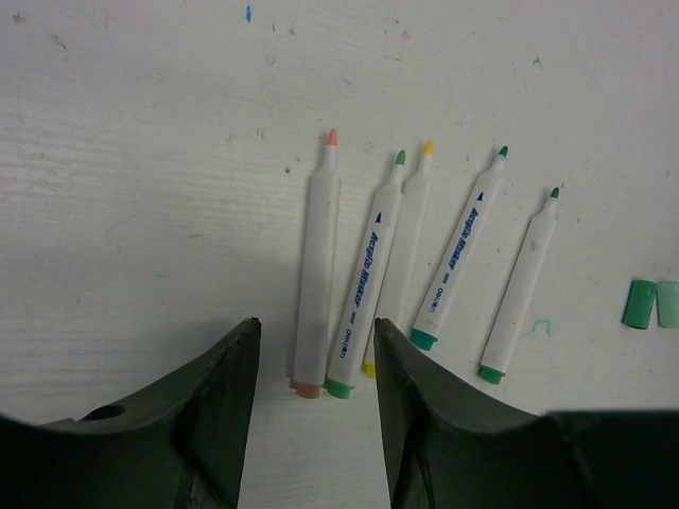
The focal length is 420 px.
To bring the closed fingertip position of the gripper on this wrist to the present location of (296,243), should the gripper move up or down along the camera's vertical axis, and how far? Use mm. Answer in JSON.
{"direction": "up", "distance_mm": 31}

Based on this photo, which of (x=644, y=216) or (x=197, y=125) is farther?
(x=644, y=216)

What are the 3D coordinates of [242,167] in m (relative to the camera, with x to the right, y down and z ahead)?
(-0.042, -0.036, 0.166)

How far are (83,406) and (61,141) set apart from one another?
94 millimetres

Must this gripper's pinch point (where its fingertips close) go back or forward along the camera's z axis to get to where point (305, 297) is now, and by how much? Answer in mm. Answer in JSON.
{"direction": "forward", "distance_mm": 25}

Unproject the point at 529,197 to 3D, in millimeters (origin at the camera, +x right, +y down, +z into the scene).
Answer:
(101, -33, 226)

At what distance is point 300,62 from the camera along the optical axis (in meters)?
0.174

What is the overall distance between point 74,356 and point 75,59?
0.342 feet

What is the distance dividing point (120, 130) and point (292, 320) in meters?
0.097

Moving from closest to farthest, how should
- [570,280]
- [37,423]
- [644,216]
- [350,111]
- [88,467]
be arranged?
[88,467], [37,423], [350,111], [570,280], [644,216]

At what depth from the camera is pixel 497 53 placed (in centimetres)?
21.6

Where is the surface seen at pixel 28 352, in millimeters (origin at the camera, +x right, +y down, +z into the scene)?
(-109, 32, 139)

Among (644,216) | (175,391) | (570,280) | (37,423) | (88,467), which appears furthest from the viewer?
(644,216)

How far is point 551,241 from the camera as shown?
0.767 feet

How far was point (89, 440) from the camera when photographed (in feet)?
0.136

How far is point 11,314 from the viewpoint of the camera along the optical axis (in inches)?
5.41

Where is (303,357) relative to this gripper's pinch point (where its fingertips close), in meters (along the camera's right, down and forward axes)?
(-0.009, 0.017, 0.023)

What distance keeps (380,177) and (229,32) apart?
0.086 meters

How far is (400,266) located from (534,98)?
0.129m

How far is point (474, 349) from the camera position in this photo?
214 millimetres

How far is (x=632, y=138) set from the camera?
0.853ft

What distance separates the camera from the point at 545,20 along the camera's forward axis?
0.751 ft

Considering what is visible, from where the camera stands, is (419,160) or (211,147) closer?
(211,147)

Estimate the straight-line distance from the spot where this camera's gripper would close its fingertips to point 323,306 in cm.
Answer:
2.6

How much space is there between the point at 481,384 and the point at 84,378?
0.591 ft

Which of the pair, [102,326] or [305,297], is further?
[305,297]

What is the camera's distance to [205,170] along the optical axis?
0.160 m
